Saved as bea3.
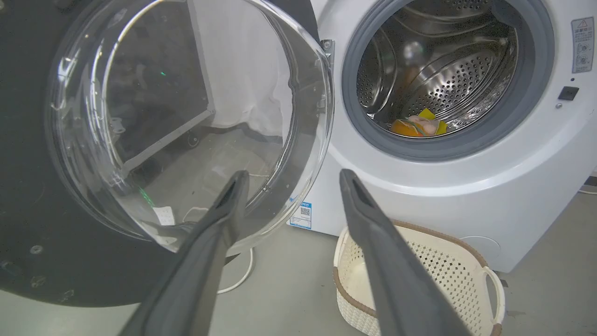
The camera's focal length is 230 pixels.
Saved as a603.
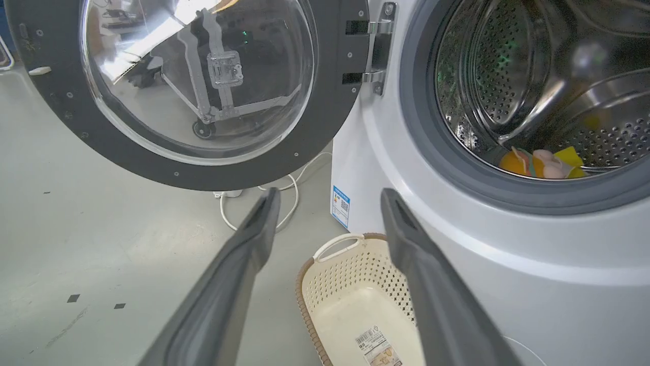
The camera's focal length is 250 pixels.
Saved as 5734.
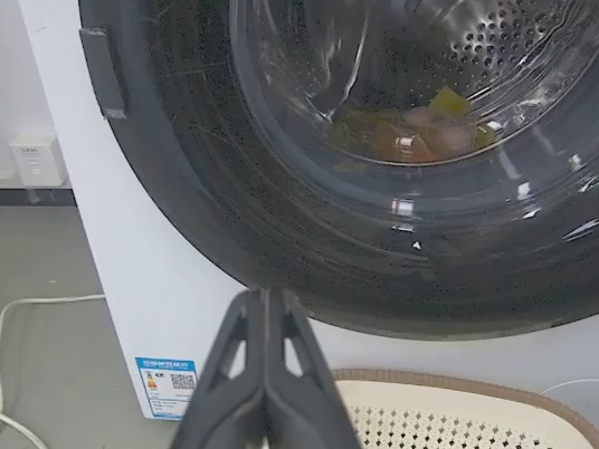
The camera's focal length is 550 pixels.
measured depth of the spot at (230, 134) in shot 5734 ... 16.5 inches
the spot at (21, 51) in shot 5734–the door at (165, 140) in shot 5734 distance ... 29.5 inches
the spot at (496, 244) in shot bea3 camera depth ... 20.5 inches
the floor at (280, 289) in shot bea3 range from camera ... 22.8 inches
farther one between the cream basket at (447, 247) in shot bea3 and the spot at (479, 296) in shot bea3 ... the cream basket at (447, 247) in shot bea3
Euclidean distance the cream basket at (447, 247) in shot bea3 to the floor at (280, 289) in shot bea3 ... 16.5 inches
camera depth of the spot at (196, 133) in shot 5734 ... 16.1 inches
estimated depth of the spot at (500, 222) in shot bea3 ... 19.2 inches
